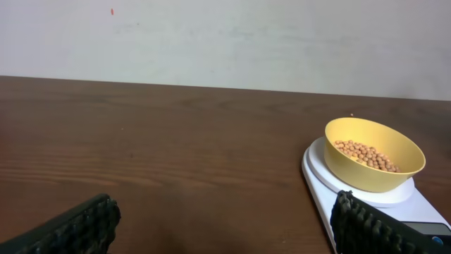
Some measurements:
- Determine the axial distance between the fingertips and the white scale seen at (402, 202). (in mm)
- About 143 mm.
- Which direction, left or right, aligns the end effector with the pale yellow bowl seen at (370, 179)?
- Right.
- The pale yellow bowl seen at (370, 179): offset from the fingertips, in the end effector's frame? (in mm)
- Right 167 mm, down 99 mm and forward 141 mm.
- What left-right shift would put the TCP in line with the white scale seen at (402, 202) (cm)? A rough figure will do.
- Right 22 cm.
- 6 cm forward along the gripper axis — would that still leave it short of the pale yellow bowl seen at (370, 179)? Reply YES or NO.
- YES.
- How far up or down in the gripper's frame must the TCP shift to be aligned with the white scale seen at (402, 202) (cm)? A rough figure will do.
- Down 14 cm.
